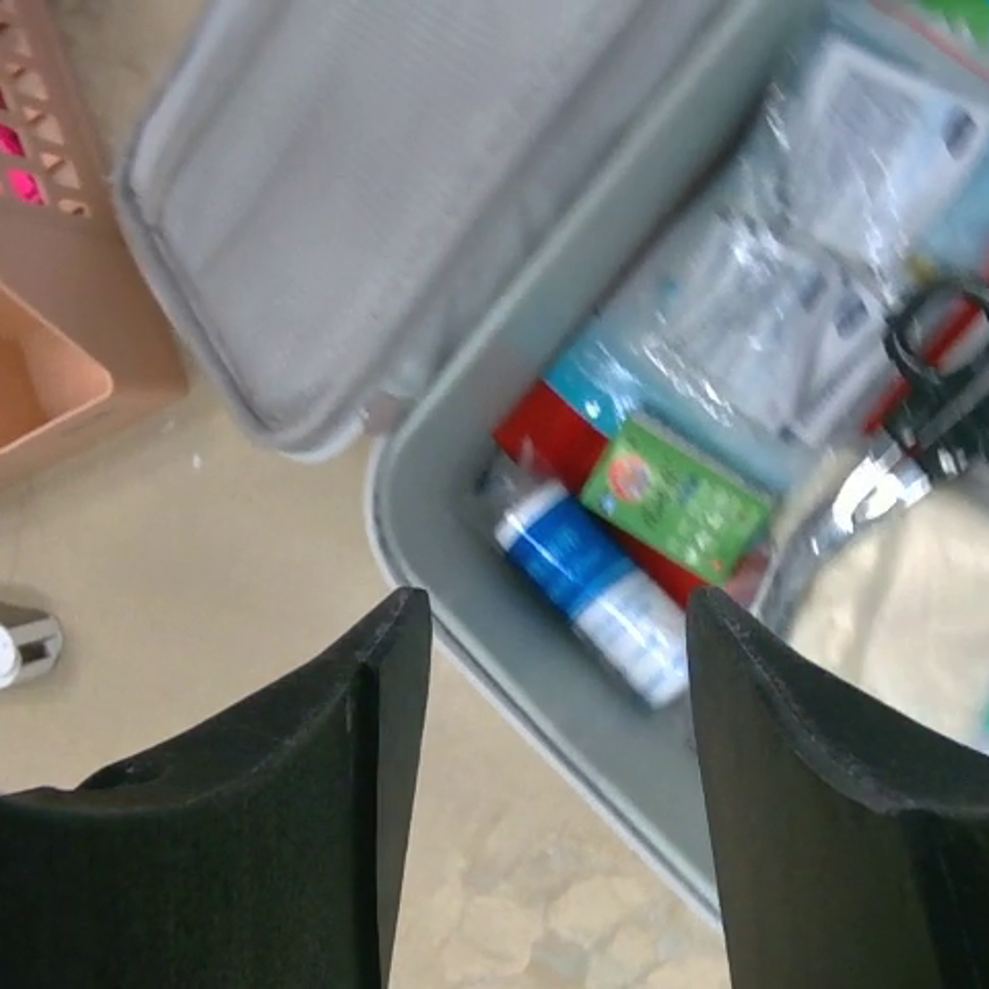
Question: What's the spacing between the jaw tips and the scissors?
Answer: 15.3 cm

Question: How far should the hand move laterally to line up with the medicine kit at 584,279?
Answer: 0.7 cm right

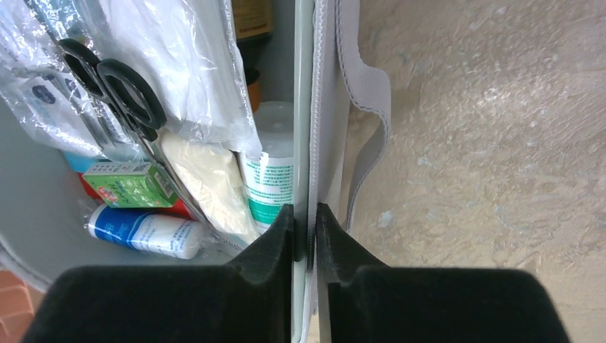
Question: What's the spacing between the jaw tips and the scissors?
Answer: 10.5 cm

